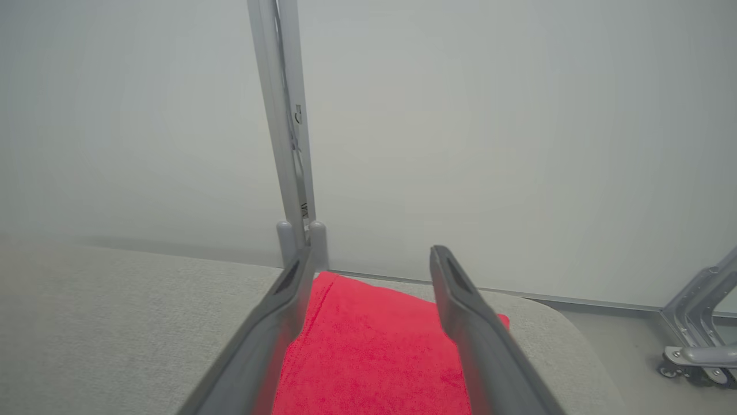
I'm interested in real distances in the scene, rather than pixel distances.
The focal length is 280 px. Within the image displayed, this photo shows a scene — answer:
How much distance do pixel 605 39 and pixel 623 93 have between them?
0.294ft

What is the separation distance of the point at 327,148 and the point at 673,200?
2.120 ft

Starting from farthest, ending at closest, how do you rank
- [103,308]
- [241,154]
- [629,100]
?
1. [241,154]
2. [629,100]
3. [103,308]

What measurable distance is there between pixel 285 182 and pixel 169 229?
342 millimetres

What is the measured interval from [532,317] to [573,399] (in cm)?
9.6

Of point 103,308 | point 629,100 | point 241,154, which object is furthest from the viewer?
point 241,154

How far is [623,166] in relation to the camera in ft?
1.574

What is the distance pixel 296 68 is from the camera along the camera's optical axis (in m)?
0.466

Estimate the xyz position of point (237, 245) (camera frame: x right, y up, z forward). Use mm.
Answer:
(-320, -95, 695)

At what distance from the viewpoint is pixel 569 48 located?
0.399 metres

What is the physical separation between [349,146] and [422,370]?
39.3 cm

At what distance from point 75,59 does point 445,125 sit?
661mm

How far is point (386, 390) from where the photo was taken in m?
0.228

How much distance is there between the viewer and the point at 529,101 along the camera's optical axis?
0.447m

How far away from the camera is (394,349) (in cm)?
25.5

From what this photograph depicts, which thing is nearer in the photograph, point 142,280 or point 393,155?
point 142,280

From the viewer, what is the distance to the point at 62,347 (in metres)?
0.273

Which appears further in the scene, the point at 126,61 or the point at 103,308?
the point at 126,61

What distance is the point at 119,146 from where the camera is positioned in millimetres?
562

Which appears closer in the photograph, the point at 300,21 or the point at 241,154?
the point at 300,21

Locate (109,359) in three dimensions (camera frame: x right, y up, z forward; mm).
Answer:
(-254, -150, 267)

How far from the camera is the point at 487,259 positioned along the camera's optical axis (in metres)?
0.644

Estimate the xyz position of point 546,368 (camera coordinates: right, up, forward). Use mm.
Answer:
(186, -169, 291)
